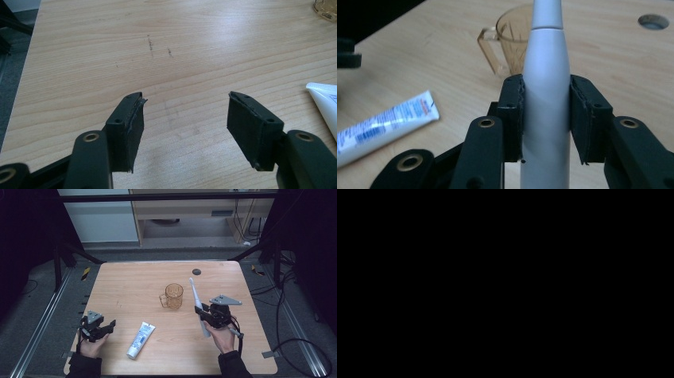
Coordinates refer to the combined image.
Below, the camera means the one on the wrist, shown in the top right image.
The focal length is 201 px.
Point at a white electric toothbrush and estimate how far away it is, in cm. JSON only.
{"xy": [545, 82], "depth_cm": 8.9}
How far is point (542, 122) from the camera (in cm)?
9.0
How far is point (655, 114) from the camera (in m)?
0.24
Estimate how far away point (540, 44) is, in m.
0.09
